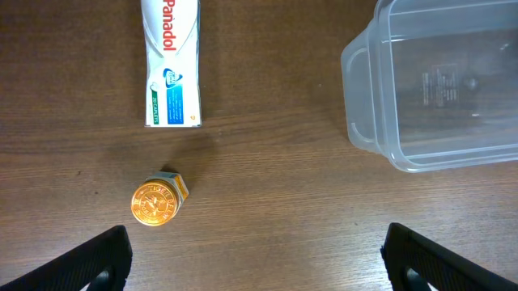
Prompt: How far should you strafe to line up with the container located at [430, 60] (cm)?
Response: 19.0 to the right

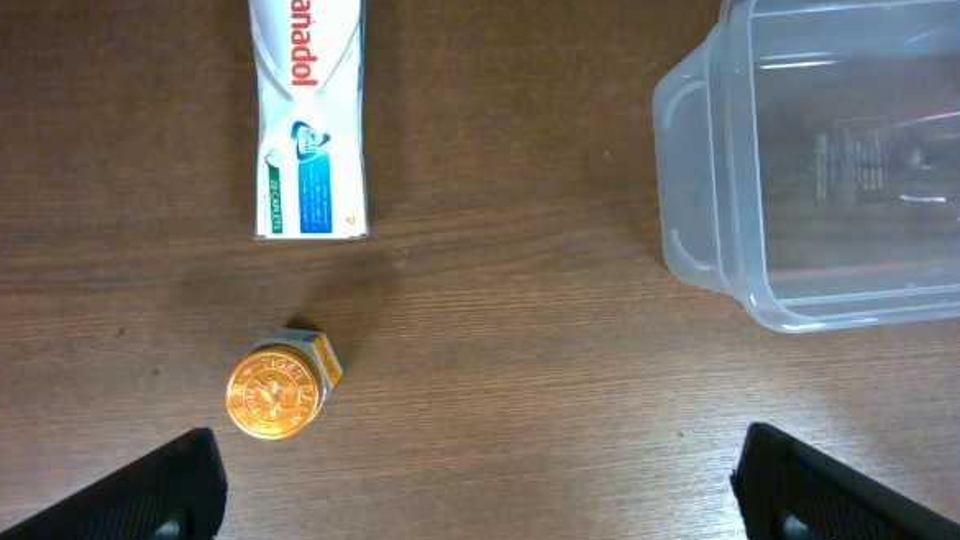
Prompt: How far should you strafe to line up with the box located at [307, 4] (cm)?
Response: 7.9 to the left

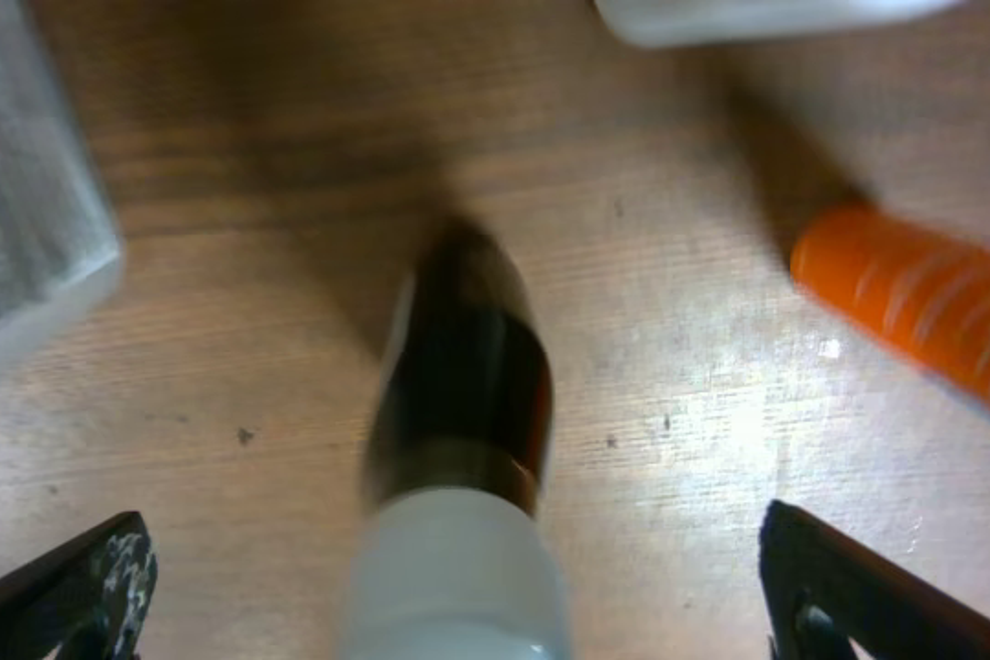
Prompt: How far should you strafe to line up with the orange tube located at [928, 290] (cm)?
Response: 9.9 to the right

